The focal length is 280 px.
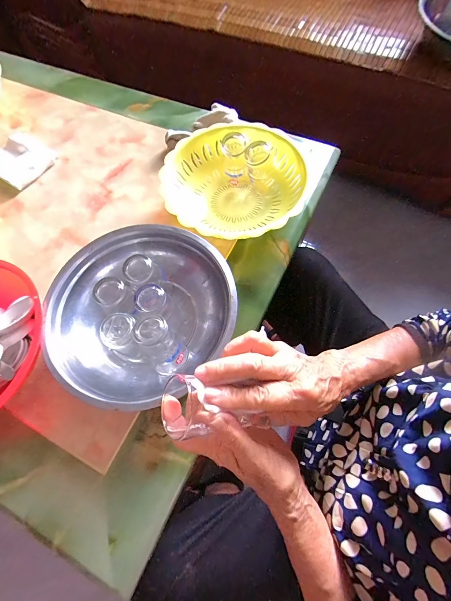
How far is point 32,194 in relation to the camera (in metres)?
0.556

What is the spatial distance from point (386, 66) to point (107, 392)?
1060 millimetres

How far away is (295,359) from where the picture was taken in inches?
10.34

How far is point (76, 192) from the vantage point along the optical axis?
549mm

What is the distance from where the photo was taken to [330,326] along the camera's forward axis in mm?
567

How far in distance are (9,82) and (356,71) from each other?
0.922 m

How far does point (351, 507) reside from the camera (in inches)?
10.48

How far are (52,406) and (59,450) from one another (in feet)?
0.196

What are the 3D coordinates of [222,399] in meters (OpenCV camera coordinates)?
(-0.002, 0.080, 0.226)

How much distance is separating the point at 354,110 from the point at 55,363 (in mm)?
1145

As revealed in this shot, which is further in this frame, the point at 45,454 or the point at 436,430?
the point at 45,454

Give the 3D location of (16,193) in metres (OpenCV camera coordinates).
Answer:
(-0.419, -0.215, 0.561)

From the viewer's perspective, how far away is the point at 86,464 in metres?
0.372

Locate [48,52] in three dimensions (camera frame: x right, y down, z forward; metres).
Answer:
(-0.750, -1.051, 1.185)

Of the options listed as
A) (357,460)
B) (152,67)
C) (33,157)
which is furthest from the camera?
(152,67)

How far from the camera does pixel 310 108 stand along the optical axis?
3.364ft

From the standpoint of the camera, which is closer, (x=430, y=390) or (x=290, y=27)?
(x=430, y=390)

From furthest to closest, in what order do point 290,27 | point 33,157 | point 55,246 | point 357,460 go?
point 290,27, point 33,157, point 55,246, point 357,460

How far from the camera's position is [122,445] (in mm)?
376

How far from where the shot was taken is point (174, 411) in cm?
26.5

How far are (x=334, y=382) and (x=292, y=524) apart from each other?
127mm

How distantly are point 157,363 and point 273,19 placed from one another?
106.8 cm
